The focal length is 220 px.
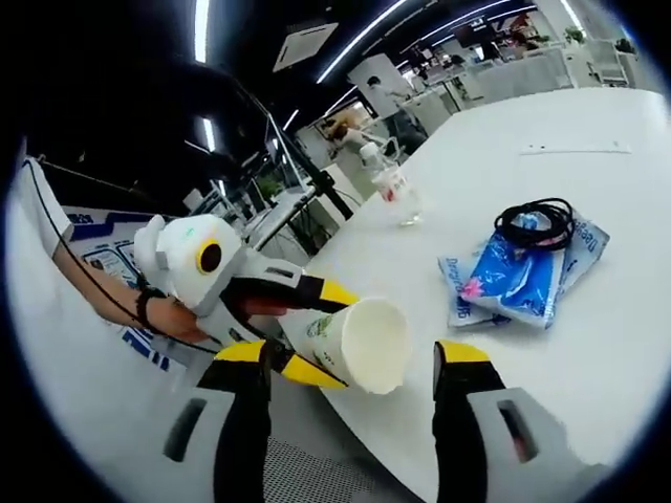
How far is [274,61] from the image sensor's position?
2.46m

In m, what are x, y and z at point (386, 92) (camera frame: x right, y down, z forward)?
(0.673, -2.594, 3.076)

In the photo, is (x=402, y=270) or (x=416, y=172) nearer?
(x=402, y=270)

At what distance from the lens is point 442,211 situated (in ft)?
1.28

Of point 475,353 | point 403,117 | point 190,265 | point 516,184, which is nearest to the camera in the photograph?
point 475,353

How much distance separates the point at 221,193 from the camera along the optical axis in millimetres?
4063

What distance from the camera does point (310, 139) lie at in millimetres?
4782

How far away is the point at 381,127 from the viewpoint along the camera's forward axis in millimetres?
3713

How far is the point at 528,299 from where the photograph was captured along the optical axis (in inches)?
5.93

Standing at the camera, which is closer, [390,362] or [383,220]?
[390,362]

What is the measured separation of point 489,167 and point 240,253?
1.586 ft

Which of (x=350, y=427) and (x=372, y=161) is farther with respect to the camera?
(x=372, y=161)

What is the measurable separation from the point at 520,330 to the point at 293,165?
1.903 ft

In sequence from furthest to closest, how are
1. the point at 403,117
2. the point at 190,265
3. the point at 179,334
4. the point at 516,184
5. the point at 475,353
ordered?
the point at 403,117 > the point at 516,184 > the point at 179,334 > the point at 190,265 > the point at 475,353

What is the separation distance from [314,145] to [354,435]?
17.667 ft

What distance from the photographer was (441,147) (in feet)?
2.12

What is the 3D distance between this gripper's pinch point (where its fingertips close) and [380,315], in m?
0.02

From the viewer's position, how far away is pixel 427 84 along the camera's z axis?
2.78m

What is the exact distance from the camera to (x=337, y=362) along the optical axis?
0.13m

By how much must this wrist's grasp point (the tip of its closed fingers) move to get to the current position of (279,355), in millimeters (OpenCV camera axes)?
(-60, 25, 14)

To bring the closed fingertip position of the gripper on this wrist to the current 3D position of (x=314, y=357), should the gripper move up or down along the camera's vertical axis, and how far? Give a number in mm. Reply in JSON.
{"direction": "down", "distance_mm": 34}

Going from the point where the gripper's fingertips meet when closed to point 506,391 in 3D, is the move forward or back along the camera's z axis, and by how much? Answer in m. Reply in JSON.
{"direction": "back", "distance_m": 0.078}

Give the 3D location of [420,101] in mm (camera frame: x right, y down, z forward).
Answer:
(1235, -2403, 2973)

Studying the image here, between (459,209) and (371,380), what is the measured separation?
1.106ft

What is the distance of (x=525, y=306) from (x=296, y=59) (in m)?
4.07

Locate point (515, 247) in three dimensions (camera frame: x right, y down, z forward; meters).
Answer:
(0.197, 0.003, 0.205)

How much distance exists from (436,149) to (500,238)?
1.809 ft
